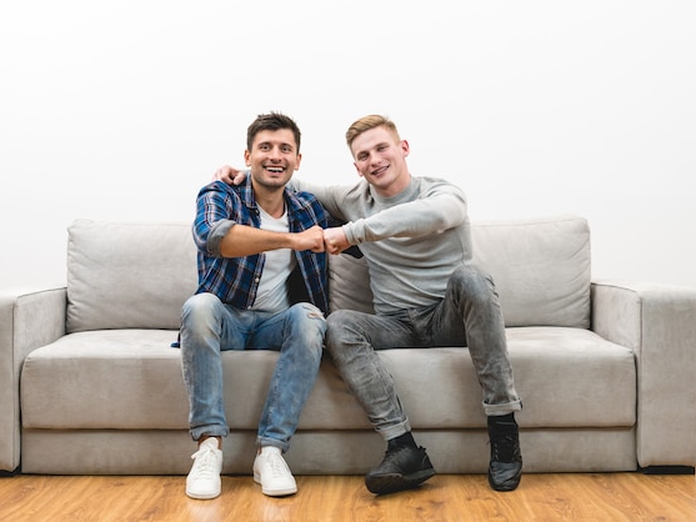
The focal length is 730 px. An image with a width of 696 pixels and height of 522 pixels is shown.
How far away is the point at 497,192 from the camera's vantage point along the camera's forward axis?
132 inches

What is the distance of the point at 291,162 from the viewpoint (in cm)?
229

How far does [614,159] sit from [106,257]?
227 centimetres

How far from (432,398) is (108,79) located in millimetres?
2225

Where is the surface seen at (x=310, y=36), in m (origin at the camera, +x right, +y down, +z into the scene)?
(-0.17, -1.03, 3.37)

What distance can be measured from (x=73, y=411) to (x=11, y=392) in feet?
0.60

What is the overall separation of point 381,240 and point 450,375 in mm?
469

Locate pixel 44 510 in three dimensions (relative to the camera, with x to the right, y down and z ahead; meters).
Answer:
(-0.75, 0.62, 1.80)

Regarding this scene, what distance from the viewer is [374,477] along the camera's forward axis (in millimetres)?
1870

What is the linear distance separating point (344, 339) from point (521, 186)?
5.43 feet

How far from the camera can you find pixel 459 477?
6.83 feet

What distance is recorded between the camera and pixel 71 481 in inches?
80.9

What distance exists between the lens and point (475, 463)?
211cm

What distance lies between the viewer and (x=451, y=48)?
3.36 meters

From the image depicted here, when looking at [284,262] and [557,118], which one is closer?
[284,262]

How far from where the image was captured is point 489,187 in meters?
3.36

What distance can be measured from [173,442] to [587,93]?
2.42m

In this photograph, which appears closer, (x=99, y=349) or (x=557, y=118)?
(x=99, y=349)

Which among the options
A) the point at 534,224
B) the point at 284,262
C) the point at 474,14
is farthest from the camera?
the point at 474,14

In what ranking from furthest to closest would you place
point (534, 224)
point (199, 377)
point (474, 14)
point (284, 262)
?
1. point (474, 14)
2. point (534, 224)
3. point (284, 262)
4. point (199, 377)

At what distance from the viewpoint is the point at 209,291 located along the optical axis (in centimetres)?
222

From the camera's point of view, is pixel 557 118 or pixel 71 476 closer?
pixel 71 476

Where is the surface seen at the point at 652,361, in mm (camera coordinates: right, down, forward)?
(873, 288, 2109)
